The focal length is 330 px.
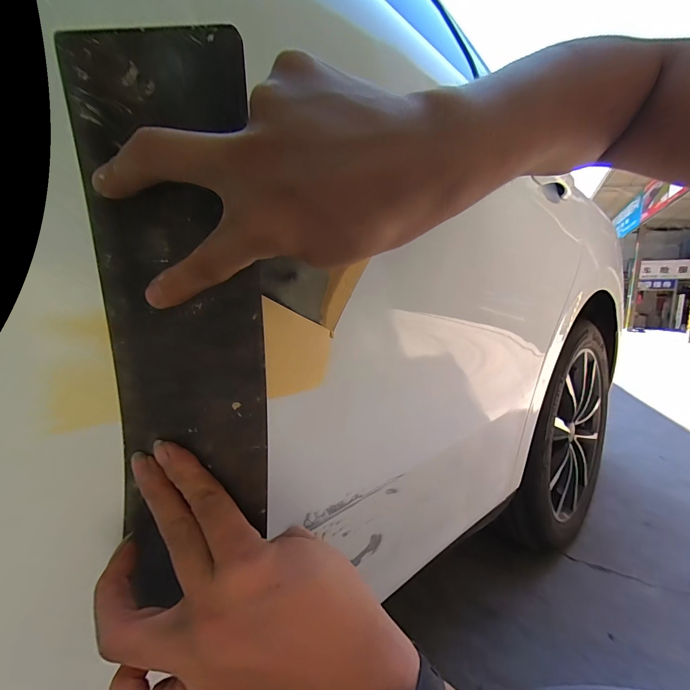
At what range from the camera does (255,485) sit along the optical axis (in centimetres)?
20.3

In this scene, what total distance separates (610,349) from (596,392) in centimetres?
14.6

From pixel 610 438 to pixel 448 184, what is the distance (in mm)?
2118

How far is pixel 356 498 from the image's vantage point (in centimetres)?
33.1

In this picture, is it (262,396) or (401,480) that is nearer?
(262,396)

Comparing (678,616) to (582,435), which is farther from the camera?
(582,435)

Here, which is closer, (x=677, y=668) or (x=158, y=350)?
(x=158, y=350)

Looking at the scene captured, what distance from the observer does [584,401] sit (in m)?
0.979

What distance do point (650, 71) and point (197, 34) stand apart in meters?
0.284

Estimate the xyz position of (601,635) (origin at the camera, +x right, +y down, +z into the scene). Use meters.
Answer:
(0.538, 0.610, 0.696)

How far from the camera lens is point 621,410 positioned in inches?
84.49

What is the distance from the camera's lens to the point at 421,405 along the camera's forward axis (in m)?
0.407

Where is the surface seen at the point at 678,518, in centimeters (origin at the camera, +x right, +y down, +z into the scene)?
(111.5, 57.9, 110.5)

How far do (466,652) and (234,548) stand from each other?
756 millimetres

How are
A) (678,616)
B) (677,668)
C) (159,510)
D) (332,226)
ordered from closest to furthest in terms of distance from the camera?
(332,226) → (159,510) → (677,668) → (678,616)

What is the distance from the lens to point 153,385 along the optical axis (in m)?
0.196

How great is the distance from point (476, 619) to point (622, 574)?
446 millimetres

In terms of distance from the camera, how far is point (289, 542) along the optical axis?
0.184 metres

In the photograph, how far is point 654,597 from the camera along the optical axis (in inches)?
31.01

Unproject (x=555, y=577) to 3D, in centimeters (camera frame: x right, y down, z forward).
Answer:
(53.3, 58.9, 83.9)

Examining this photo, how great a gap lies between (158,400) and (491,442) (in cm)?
51.3

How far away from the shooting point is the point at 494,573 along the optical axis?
2.779 ft

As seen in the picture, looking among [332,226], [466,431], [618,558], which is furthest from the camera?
[618,558]
